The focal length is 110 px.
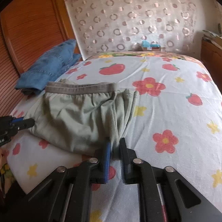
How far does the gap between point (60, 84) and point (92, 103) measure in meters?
0.088

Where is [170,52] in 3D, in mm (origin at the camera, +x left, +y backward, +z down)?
(-1074, -1475, -1081)

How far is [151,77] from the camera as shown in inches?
8.74

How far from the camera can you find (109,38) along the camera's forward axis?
65.84 inches

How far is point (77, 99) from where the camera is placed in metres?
0.172

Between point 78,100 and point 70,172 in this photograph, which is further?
point 78,100

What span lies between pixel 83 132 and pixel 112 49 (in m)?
2.118

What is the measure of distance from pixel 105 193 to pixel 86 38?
7.757ft

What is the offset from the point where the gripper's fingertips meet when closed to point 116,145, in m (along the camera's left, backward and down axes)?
(-0.001, 0.014, -0.001)

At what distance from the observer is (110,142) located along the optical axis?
11.2 cm

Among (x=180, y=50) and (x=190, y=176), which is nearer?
(x=190, y=176)

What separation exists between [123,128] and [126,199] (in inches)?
3.52

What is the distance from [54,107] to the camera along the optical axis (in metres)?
0.164

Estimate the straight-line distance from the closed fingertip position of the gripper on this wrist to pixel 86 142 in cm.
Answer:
3.7

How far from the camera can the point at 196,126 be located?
11.6 centimetres

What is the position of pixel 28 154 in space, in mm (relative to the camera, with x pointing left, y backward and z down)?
(159, -142, 82)

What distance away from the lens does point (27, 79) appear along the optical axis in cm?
25.2

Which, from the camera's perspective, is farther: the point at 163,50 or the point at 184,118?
the point at 163,50

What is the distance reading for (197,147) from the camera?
0.314 feet

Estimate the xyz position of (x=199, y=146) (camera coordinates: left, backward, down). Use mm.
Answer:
(-116, -95, 46)

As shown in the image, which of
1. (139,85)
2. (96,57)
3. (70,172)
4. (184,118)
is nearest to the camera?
(70,172)

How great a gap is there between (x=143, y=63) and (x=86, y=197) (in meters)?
0.322

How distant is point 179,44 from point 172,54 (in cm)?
70.3

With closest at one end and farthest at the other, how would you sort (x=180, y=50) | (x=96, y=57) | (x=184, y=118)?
(x=184, y=118) < (x=96, y=57) < (x=180, y=50)

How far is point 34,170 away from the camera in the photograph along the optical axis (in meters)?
0.118

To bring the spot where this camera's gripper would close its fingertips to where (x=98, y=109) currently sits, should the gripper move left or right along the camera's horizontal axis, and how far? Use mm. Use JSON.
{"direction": "left", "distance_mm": 24}

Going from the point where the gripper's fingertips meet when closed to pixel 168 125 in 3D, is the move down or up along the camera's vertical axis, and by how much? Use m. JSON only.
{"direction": "up", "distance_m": 0.019}
